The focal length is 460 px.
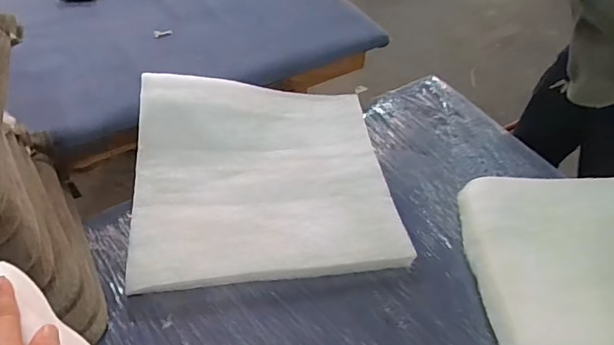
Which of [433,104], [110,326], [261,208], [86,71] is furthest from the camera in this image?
[433,104]

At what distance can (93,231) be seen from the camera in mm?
982

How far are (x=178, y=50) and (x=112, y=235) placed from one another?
0.52 m

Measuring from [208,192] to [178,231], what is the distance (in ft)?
0.38

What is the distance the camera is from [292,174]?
40.34 inches

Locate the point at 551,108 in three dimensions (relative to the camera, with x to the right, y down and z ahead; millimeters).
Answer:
(657, -172, 1243)

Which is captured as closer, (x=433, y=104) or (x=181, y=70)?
(x=181, y=70)

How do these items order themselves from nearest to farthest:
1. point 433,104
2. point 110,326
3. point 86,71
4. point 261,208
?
point 110,326 < point 261,208 < point 86,71 < point 433,104

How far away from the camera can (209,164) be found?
1.04m

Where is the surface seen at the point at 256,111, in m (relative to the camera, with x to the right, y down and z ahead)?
(-0.120, -0.145, 1.099)

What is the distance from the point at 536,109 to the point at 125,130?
1096 mm

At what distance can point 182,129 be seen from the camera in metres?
1.04

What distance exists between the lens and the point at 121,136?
1.07 m

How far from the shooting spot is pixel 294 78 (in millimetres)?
1239

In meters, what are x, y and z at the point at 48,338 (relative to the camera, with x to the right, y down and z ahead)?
(-0.206, 0.133, 0.369)

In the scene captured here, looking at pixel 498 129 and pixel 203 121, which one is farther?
pixel 498 129

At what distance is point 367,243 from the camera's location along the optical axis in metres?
0.93

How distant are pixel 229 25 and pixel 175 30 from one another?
14.6cm

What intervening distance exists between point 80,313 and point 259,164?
18.53 inches

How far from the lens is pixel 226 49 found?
1213 millimetres

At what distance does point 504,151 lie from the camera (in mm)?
1220

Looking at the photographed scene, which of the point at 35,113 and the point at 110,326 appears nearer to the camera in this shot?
the point at 110,326

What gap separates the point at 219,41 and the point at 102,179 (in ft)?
3.10
